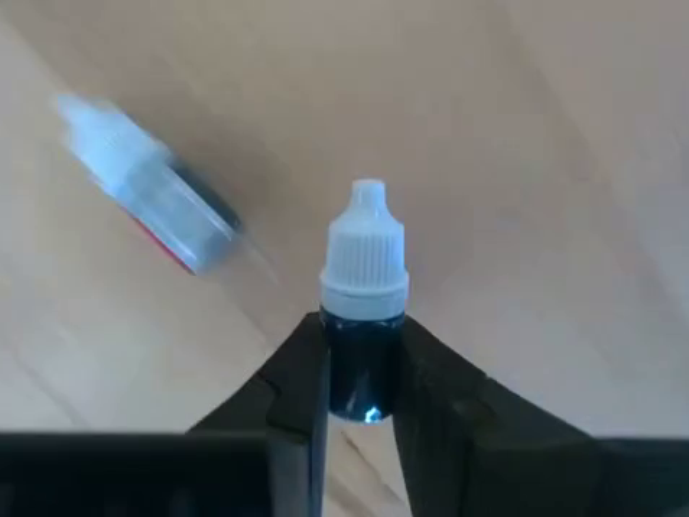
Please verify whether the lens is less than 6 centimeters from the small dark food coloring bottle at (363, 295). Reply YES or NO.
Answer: NO
